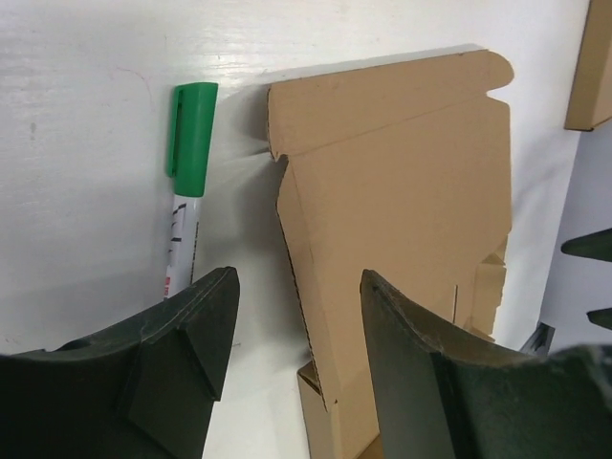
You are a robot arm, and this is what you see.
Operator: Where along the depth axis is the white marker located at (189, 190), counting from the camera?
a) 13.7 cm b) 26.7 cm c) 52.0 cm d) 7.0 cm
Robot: a) 13.7 cm
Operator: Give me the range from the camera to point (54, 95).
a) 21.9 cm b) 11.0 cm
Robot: b) 11.0 cm
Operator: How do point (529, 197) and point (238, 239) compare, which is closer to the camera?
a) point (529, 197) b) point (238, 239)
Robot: b) point (238, 239)
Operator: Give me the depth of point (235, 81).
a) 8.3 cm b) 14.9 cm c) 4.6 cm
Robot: b) 14.9 cm
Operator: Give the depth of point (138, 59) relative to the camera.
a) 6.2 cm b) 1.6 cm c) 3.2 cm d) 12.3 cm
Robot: d) 12.3 cm
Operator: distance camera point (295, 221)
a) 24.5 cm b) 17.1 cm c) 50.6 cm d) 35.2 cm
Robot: b) 17.1 cm
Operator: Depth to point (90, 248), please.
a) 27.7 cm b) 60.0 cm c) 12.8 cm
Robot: c) 12.8 cm
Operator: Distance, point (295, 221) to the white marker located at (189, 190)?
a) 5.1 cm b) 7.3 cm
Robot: a) 5.1 cm
